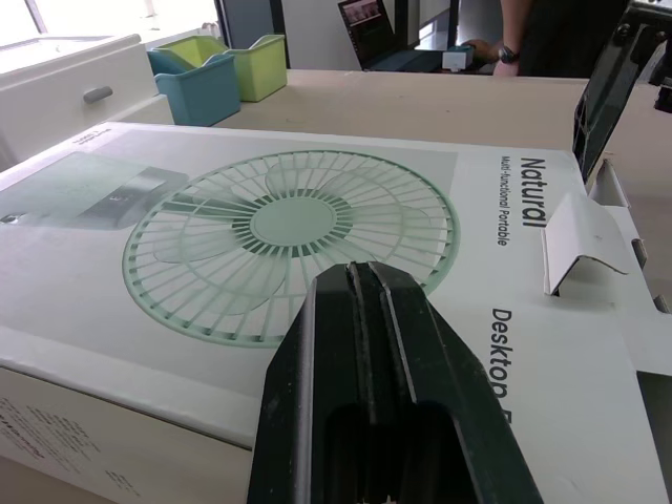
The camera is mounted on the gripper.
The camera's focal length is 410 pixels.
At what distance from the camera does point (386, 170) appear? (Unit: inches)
Around 6.6in.
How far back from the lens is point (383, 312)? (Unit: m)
Around 0.079m.
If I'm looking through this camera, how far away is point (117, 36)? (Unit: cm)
Around 36.2cm.
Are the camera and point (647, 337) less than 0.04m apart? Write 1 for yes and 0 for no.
0
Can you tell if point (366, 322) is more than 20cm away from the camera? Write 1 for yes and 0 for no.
0
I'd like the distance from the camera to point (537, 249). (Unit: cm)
Around 12.3cm.
